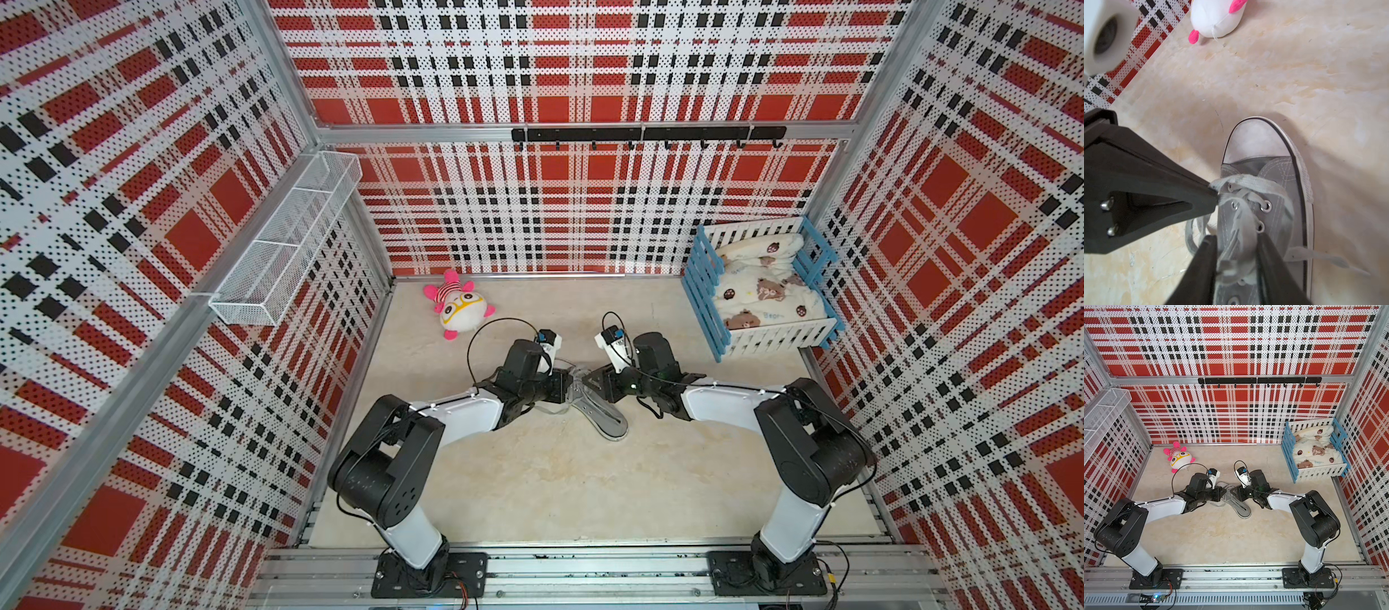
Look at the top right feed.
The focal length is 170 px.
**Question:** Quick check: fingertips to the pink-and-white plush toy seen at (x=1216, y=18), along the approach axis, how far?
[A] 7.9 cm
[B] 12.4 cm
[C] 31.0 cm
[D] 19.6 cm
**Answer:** C

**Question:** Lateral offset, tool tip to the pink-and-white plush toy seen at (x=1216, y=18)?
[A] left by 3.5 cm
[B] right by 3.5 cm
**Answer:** A

